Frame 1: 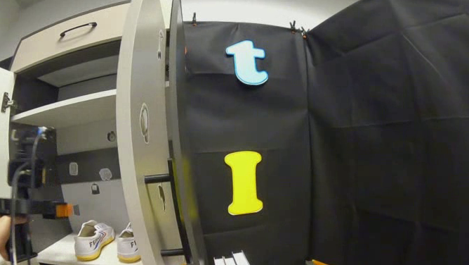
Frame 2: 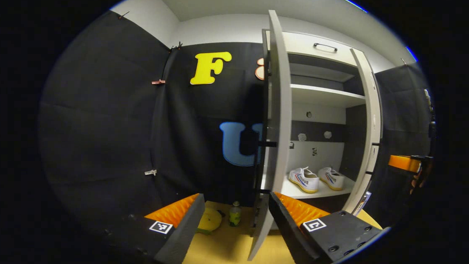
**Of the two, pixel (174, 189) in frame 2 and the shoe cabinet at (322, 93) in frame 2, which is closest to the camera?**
Looking at pixel (174, 189) in frame 2 and the shoe cabinet at (322, 93) in frame 2, what sits nearer the lens is the shoe cabinet at (322, 93) in frame 2.

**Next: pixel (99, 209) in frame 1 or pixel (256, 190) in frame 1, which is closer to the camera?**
From the camera's viewpoint, the closer of pixel (99, 209) in frame 1 and pixel (256, 190) in frame 1 is pixel (99, 209) in frame 1.

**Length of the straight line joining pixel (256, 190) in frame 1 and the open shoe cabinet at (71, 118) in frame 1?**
A straight line from pixel (256, 190) in frame 1 to the open shoe cabinet at (71, 118) in frame 1 would be 886 millimetres long.

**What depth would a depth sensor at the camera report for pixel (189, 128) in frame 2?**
Along the camera's viewing axis, pixel (189, 128) in frame 2 is 885 millimetres out.

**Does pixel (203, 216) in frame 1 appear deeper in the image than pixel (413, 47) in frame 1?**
yep

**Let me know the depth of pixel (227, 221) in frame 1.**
Pixel (227, 221) in frame 1 has a depth from the camera of 1005 millimetres.

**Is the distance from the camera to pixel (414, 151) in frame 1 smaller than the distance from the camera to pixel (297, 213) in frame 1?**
yep

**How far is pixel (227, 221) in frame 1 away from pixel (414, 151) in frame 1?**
Pixel (227, 221) in frame 1 and pixel (414, 151) in frame 1 sit about 883 millimetres from each other.

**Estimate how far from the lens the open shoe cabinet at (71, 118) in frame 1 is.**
The distance from the camera to the open shoe cabinet at (71, 118) in frame 1 is 588 millimetres.

